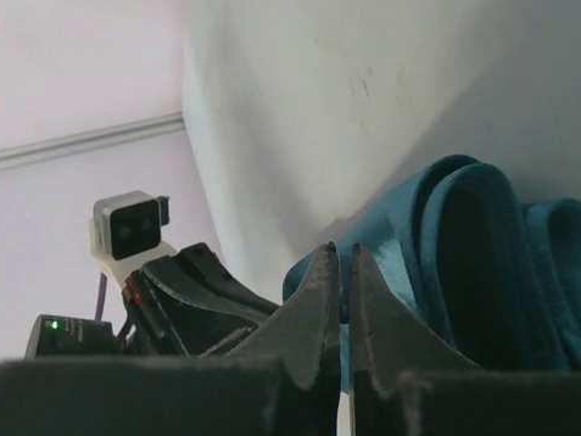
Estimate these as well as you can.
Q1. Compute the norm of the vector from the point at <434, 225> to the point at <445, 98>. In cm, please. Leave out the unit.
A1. 5.8

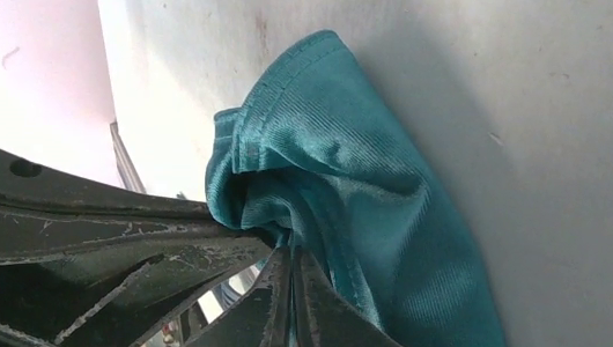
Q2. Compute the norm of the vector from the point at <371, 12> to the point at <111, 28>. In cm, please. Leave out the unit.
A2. 49.6

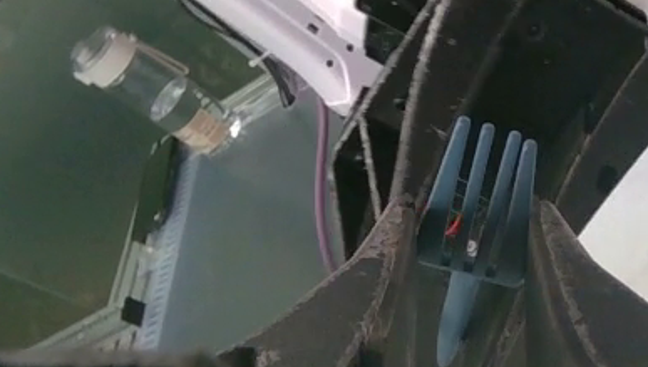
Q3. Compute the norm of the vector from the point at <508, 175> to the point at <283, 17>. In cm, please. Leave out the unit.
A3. 37.4

